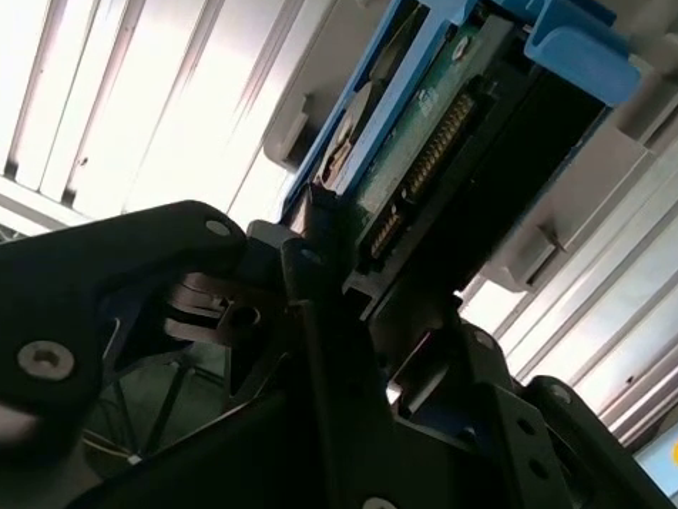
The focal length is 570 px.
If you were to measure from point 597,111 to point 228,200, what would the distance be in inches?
12.13

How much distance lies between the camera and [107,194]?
385 millimetres

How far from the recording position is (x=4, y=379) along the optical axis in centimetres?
6.2

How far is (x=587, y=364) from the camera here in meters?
0.441

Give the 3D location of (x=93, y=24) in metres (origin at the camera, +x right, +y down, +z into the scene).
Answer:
(-0.146, -0.136, 0.336)

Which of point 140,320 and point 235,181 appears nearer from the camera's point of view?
point 140,320

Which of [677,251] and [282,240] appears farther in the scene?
[677,251]

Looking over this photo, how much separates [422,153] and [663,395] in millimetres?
439

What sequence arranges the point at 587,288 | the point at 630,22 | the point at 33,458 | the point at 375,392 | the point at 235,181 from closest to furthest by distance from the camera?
the point at 33,458 → the point at 375,392 → the point at 630,22 → the point at 235,181 → the point at 587,288

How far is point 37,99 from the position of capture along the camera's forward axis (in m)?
0.357

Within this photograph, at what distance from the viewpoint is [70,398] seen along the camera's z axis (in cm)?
6.4

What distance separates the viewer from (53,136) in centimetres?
36.7

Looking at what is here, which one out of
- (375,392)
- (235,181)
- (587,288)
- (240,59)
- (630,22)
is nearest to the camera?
(375,392)

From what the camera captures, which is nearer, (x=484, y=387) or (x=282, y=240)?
(x=484, y=387)

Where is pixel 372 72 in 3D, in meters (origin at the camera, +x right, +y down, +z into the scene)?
(0.012, -0.063, 0.200)

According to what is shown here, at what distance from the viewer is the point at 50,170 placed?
0.377 meters

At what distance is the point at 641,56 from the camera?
1.090 feet

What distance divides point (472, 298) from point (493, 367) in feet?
0.998

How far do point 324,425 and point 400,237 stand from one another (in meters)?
0.053

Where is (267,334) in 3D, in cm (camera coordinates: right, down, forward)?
(-1.5, 1.6, 11.4)

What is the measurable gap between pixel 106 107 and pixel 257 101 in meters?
0.097

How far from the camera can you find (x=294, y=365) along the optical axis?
0.089 metres

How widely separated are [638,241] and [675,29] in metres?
0.137
